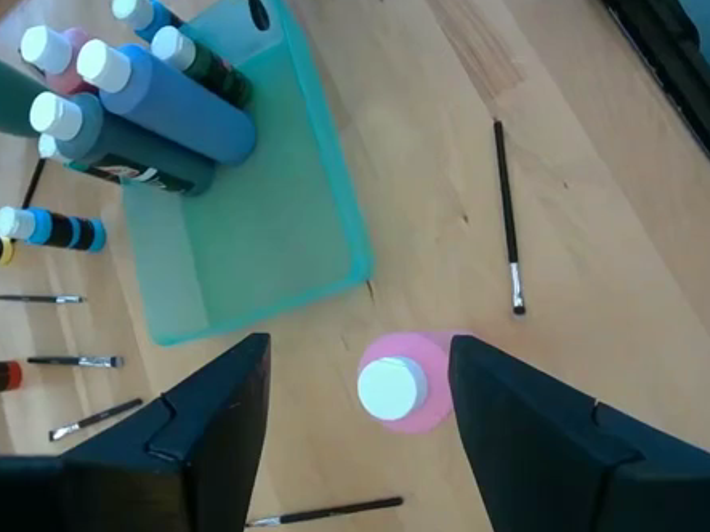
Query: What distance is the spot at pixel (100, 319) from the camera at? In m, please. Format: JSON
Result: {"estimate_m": 0.509}
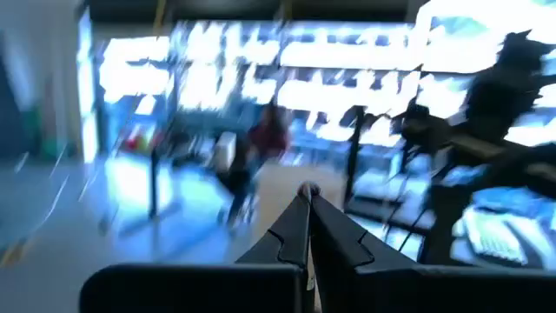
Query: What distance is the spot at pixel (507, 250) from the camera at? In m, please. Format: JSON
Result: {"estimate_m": 0.952}
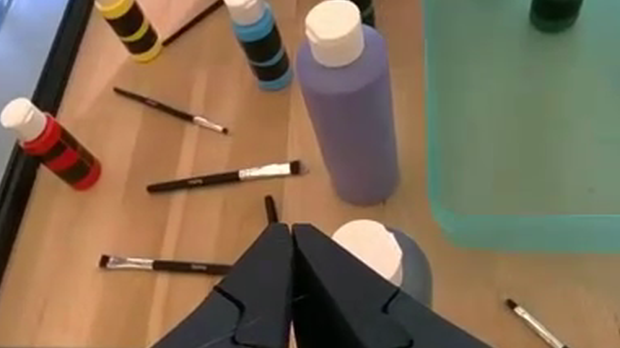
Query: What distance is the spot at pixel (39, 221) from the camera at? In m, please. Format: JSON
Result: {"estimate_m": 0.436}
